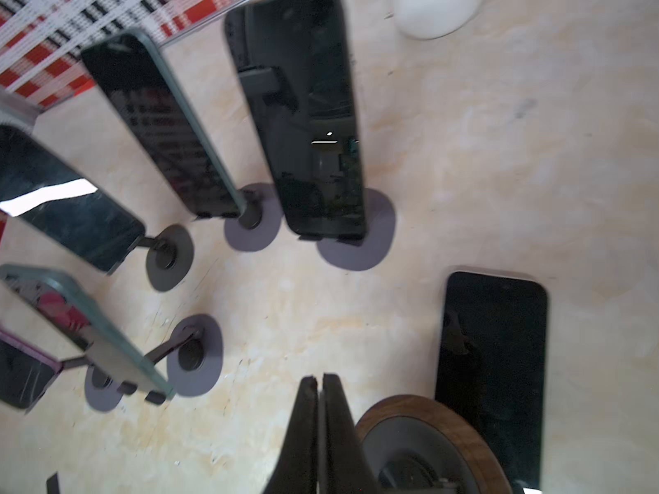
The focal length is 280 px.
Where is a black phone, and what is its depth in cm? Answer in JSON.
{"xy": [14, 170], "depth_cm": 26.3}
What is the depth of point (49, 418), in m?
0.381
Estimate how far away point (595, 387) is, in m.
0.188
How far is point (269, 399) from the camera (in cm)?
27.2
